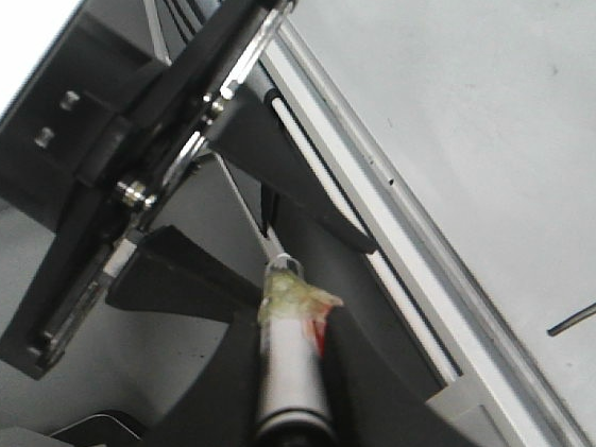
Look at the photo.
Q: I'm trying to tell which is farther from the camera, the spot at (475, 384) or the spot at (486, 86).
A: the spot at (475, 384)
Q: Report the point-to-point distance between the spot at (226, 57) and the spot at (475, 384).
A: 10.0 in
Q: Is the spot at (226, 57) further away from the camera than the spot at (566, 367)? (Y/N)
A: N
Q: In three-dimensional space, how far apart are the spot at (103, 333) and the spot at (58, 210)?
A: 40.6 in
